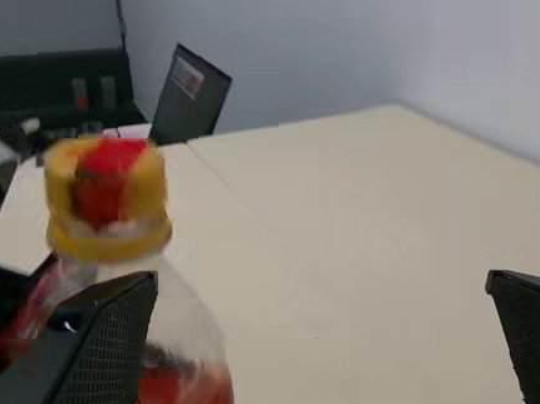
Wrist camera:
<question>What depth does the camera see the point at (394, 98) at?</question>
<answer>Depth: 88.4 cm.</answer>
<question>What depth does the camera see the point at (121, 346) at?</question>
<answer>Depth: 8.2 cm.</answer>
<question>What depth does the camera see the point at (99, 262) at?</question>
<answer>Depth: 12.1 cm.</answer>
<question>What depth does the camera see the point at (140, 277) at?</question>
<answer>Depth: 9.8 cm.</answer>
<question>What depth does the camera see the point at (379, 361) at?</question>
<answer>Depth: 34.4 cm.</answer>
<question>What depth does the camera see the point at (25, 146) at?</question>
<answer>Depth: 17.5 cm.</answer>
